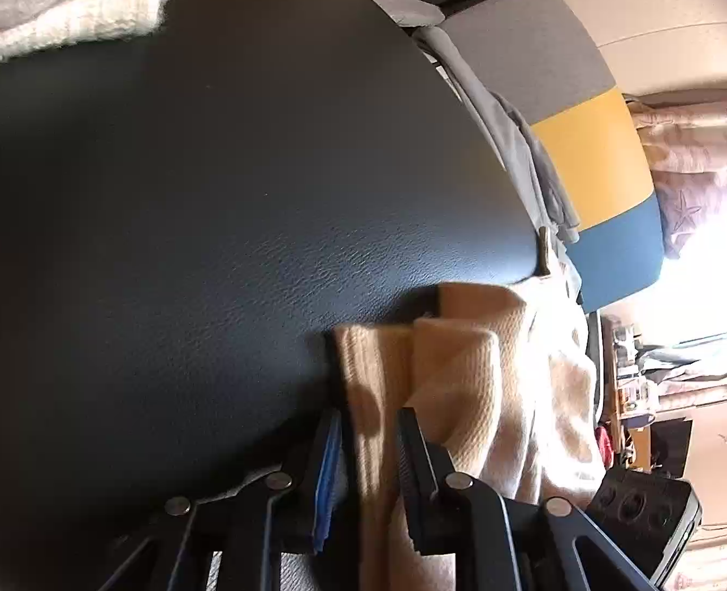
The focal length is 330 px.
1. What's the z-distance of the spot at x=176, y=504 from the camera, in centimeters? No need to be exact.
About 6 centimeters
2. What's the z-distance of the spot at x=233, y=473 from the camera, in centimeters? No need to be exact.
About 9 centimeters
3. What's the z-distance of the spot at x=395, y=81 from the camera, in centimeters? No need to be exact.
About 25 centimeters
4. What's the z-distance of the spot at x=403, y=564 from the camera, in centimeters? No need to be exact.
About 9 centimeters
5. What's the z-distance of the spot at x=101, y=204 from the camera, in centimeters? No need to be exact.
About 8 centimeters
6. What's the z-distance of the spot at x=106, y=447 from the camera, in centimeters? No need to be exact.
About 6 centimeters
